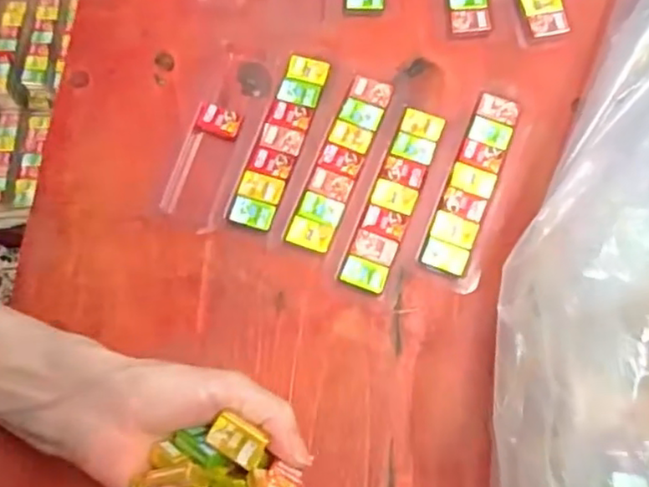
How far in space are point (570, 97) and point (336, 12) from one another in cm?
16.3

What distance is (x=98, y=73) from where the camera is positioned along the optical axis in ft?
1.39

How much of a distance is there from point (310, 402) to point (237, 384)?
7.3 cm

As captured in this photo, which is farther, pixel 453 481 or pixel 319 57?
pixel 319 57

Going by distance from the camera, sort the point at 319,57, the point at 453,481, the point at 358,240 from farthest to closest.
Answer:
the point at 319,57 → the point at 358,240 → the point at 453,481

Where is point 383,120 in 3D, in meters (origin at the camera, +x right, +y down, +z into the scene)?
(0.037, -0.077, 0.392)

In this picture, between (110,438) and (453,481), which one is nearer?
(110,438)

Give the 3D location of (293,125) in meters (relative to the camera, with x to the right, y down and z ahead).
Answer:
(-0.019, -0.074, 0.394)

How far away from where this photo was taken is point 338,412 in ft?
1.16

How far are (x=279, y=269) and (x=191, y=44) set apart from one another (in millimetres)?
171

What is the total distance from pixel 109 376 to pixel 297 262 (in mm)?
126

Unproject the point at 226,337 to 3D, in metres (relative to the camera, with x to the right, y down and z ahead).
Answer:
(-0.057, 0.055, 0.367)

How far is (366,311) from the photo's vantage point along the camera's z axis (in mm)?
365

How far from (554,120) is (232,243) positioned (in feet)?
0.71

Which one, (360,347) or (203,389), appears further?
(360,347)

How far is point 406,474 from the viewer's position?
340mm

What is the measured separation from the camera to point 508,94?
39.8 centimetres

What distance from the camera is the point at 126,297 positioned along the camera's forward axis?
37.8 cm

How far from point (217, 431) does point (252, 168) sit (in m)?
0.17

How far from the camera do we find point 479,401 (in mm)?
349

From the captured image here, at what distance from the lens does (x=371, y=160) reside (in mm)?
383

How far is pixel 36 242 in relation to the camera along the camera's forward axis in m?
0.40

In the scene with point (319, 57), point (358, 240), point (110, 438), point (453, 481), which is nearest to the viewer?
point (110, 438)
